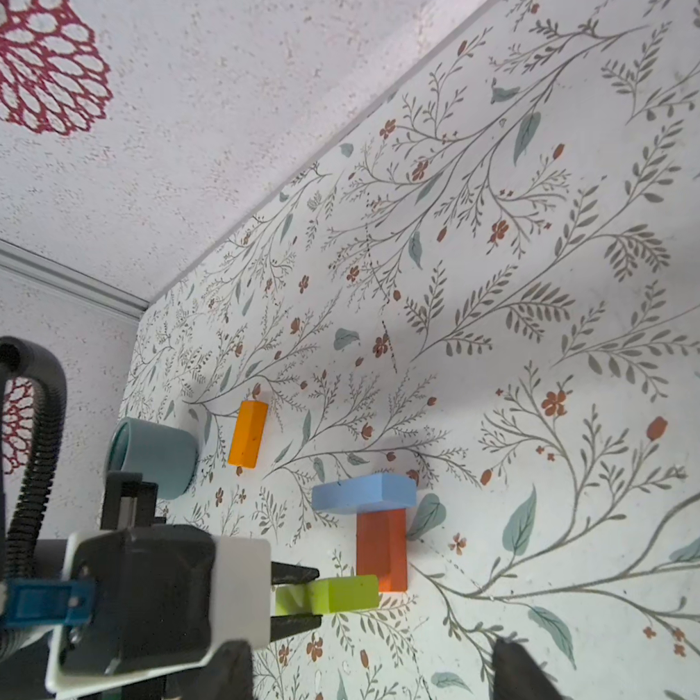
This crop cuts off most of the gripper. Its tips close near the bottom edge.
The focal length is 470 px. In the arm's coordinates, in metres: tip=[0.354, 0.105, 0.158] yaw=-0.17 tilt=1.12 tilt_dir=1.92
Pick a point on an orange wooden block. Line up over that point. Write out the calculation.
Orange wooden block: at (246, 432)
Going straight down, the gripper lands at: (627, 645)
Gap right in the picture ≈ -0.287 m
Gap up in the picture ≈ 0.161 m
Picture right, in the arm's axes = (cos(yaw), sin(yaw)) = (cos(-0.17), sin(-0.17)) = (0.986, -0.169)
Picture up, in the arm's axes = (-sin(yaw), cos(yaw)) = (0.169, 0.986)
Move = gap right × picture right + gap up × picture up = -0.287 × (0.986, -0.169) + 0.161 × (0.169, 0.986) = (-0.256, 0.207) m
Goal = tip + move = (0.354, 0.105) + (-0.256, 0.207) = (0.098, 0.312) m
Length of the move = √((-0.256)² + 0.207²) = 0.329 m
Lined up before the move (within 0.02 m)? 0.329 ≥ 0.02, so no
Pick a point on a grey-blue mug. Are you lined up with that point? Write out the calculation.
Grey-blue mug: at (153, 458)
Going straight down, the gripper lands at: (627, 645)
Gap right in the picture ≈ -0.411 m
Gap up in the picture ≈ 0.159 m
Picture right, in the arm's axes = (cos(yaw), sin(yaw)) = (cos(-0.17), sin(-0.17)) = (0.986, -0.169)
Picture up, in the arm's axes = (-sin(yaw), cos(yaw)) = (0.169, 0.986)
Move = gap right × picture right + gap up × picture up = -0.411 × (0.986, -0.169) + 0.159 × (0.169, 0.986) = (-0.378, 0.226) m
Goal = tip + move = (0.354, 0.105) + (-0.378, 0.226) = (-0.024, 0.331) m
Length of the move = √((-0.378)² + 0.226²) = 0.440 m
Lined up (within 0.02 m)? 0.440 ≥ 0.02, so no
